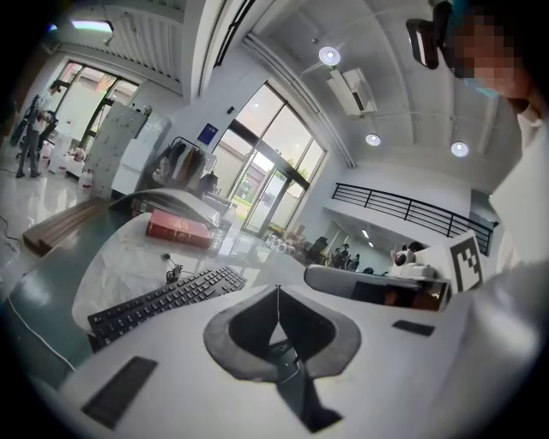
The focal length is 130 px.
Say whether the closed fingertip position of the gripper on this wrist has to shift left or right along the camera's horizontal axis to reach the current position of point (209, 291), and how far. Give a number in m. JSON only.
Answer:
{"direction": "left", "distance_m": 0.188}

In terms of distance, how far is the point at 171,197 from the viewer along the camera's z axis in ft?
5.025

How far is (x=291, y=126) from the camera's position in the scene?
3.813m

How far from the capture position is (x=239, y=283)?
41.9 centimetres

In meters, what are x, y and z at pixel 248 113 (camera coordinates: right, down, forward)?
(-0.777, -2.999, 2.938)

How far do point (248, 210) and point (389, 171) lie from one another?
18.153 ft

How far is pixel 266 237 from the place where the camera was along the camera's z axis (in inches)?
176.56

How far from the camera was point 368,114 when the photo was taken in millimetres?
3183

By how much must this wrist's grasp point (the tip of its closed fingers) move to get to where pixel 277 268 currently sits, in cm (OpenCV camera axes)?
(-0.1, 24.1, 67.0)

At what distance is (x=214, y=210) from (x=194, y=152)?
1282mm

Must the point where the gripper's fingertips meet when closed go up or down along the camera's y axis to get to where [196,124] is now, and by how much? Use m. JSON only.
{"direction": "up", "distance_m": 2.193}

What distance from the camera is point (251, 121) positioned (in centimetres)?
308.1

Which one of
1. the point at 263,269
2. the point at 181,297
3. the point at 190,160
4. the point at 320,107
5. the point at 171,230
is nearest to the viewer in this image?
the point at 181,297

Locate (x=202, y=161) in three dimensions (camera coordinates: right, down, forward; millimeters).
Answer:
(-1481, -1212, 2275)

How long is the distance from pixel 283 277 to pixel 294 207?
14.472ft

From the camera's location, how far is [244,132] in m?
3.105

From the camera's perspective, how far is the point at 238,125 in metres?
2.929

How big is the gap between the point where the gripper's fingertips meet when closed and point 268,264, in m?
0.691

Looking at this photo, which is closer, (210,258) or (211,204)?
(210,258)

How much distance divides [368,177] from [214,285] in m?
6.083

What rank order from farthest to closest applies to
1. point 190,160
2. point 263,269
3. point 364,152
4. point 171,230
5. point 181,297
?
point 364,152
point 190,160
point 263,269
point 171,230
point 181,297

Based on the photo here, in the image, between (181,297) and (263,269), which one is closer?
(181,297)

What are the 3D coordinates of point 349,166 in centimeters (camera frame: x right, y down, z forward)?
(336.2, -253.0, 525.1)

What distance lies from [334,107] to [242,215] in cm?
495.4

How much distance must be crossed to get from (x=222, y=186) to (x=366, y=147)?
6.042 m

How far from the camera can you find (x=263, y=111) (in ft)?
10.329

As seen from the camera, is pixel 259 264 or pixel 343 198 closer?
pixel 259 264
